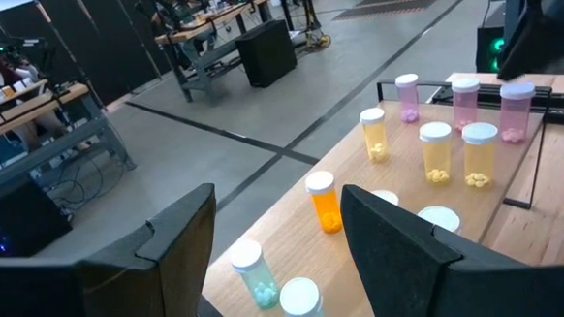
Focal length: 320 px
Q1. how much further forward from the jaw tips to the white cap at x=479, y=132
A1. Around 166 millimetres to go.

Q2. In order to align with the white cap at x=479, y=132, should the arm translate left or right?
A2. Confirmed: right.

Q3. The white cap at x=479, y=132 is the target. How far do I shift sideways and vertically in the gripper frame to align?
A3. The gripper should go 186 millimetres right and 28 millimetres down.

